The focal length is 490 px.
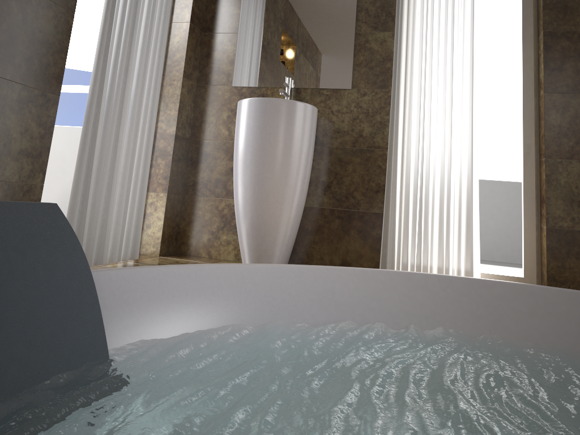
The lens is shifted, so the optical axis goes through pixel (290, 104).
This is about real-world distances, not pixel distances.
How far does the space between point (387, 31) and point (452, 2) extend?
41 cm

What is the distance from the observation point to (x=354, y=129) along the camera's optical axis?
2888 mm

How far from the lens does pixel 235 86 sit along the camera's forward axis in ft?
10.3

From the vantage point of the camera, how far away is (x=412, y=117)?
2805 mm

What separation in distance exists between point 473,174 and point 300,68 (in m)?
1.17

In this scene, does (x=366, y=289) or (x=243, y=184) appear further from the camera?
(x=243, y=184)

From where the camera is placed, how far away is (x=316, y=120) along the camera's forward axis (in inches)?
109

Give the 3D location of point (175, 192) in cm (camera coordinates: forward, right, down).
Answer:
(298, -70, 54)

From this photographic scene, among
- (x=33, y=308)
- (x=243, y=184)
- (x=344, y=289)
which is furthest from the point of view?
(x=243, y=184)

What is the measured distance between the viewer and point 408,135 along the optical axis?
2751 mm

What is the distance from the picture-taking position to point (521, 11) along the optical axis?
9.54 feet

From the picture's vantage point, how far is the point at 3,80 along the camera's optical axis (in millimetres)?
1735

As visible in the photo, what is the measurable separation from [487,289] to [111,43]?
1826 millimetres

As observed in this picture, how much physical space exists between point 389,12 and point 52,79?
1921 millimetres

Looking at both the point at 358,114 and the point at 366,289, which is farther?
the point at 358,114

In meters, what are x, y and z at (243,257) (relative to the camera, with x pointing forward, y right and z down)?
(2.58, -0.24, 0.81)

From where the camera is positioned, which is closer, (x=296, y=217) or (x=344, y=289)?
(x=344, y=289)

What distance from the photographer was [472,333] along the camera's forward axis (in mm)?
1249

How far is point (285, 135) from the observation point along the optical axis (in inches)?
101

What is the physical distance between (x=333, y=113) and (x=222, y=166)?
766 millimetres

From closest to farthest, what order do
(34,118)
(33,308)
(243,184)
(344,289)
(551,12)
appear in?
(33,308), (344,289), (34,118), (243,184), (551,12)

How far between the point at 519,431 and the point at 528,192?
2211 mm

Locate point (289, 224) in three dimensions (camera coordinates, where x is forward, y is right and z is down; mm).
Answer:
(2556, -4, 625)
